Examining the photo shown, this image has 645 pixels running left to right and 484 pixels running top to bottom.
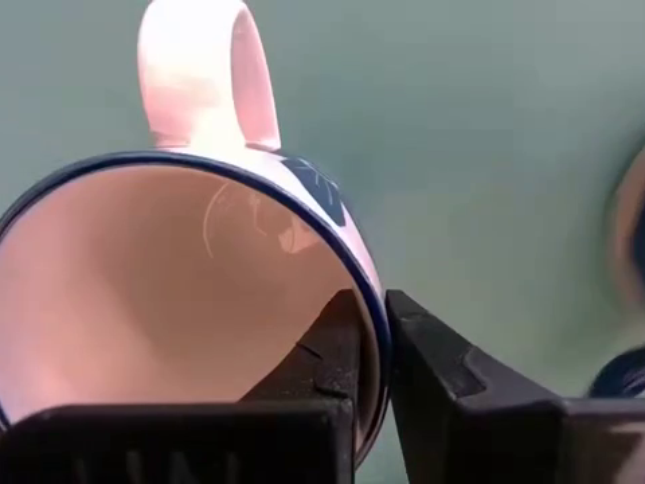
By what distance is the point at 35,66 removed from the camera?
191 mm

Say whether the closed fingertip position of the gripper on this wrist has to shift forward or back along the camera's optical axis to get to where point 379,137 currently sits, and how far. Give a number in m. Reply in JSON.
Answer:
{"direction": "forward", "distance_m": 0.071}

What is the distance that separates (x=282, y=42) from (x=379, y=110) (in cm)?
4.7

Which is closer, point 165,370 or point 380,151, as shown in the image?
point 165,370

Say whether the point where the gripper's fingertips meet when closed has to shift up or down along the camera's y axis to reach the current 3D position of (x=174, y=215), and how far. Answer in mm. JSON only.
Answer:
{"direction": "up", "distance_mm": 26}

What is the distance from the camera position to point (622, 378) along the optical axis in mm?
162

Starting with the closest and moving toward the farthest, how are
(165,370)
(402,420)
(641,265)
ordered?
1. (402,420)
2. (165,370)
3. (641,265)

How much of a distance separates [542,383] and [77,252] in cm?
19.9

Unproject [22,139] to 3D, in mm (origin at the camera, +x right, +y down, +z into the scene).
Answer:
(-135, -46, 201)

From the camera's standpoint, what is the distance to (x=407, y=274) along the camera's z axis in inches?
7.65

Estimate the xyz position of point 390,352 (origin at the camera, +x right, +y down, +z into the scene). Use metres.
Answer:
(0.014, 0.022, 0.088)

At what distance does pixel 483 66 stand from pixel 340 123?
6.0cm

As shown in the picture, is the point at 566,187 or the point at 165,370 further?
the point at 566,187

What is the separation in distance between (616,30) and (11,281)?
0.679ft

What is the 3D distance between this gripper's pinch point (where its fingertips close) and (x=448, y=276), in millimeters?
93

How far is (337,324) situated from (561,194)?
5.44 inches

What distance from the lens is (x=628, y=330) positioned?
0.19m

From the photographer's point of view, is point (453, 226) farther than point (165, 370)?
Yes

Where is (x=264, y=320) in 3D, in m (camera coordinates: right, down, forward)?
(-0.016, 0.022, 0.124)

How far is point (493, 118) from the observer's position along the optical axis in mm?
172

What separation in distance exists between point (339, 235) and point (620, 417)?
0.06m

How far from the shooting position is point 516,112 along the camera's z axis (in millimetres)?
170

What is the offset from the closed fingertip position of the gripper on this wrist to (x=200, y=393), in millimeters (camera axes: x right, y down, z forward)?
(-47, 21, 7)

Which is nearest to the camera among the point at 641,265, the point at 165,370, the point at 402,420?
the point at 402,420

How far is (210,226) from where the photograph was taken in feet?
0.40

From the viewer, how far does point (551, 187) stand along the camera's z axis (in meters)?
0.18

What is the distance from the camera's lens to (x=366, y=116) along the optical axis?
178mm
